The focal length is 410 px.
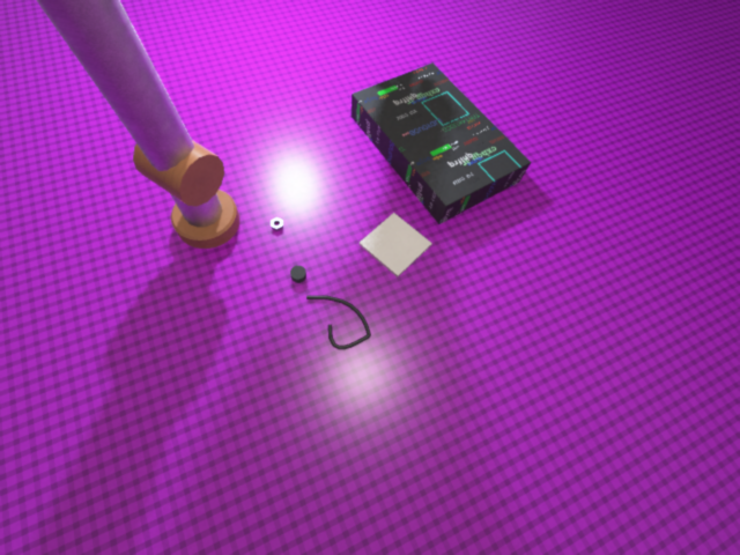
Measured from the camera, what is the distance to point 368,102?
778 millimetres

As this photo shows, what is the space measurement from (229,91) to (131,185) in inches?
11.10

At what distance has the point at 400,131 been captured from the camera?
29.54 inches

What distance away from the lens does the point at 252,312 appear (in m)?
0.637

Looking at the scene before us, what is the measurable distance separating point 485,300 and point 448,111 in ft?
1.214

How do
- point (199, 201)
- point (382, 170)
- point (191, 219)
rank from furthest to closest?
point (382, 170), point (191, 219), point (199, 201)

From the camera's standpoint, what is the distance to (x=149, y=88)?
436mm

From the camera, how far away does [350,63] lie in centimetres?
90.9

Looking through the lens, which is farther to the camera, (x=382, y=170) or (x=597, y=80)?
(x=597, y=80)

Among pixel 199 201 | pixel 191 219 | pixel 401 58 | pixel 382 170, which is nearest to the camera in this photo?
pixel 199 201

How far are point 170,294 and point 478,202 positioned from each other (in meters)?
0.546

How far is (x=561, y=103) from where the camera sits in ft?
2.942

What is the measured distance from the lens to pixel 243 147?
782 millimetres

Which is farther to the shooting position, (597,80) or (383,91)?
(597,80)

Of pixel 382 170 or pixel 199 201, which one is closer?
pixel 199 201

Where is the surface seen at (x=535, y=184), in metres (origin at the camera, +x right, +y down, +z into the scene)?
(0.318, -0.179, 0.790)

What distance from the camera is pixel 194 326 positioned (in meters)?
0.621

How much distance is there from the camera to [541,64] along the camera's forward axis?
952 millimetres

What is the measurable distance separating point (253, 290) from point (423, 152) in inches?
14.95

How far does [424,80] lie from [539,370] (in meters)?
0.584

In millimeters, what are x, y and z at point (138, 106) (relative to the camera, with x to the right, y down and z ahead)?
(-248, -183, 441)

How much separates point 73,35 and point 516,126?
2.483ft

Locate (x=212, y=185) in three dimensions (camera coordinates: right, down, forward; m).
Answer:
(-0.225, -0.131, 0.587)
